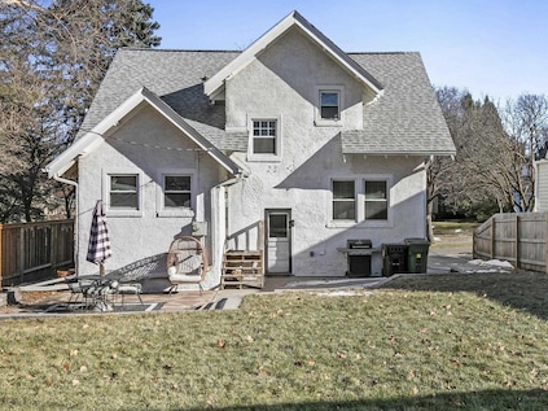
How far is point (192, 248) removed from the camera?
49.1 ft

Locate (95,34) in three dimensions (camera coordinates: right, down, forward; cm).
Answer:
(-405, -389, 1295)

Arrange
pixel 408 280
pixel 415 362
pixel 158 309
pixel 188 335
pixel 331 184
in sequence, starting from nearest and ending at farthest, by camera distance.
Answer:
1. pixel 415 362
2. pixel 188 335
3. pixel 158 309
4. pixel 408 280
5. pixel 331 184

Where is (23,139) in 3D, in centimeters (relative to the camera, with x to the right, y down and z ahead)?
(-1075, -286, 2483)

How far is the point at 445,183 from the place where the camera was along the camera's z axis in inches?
1506

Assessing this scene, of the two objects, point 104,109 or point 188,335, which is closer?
point 188,335

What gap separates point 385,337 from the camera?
850 centimetres

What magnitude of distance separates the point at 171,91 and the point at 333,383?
1431 cm

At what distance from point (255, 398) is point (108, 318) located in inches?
223

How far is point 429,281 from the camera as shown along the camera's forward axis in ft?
47.2

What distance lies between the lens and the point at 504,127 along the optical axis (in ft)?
137

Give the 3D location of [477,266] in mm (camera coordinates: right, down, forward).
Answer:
(6823, 2043, 18453)

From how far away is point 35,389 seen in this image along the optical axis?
6.72m

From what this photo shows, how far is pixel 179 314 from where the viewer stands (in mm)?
11034

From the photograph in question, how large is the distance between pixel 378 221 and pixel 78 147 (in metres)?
8.89

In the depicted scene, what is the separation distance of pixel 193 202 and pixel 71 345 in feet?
22.5

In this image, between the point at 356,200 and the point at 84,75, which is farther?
the point at 356,200

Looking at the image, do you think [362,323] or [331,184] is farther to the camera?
[331,184]

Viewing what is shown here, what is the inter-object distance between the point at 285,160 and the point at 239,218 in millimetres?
2306

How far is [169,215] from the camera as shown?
1510cm

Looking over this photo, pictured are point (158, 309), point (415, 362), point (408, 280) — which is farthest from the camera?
point (408, 280)

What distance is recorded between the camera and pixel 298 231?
17.3 meters

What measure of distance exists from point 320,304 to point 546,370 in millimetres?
5480
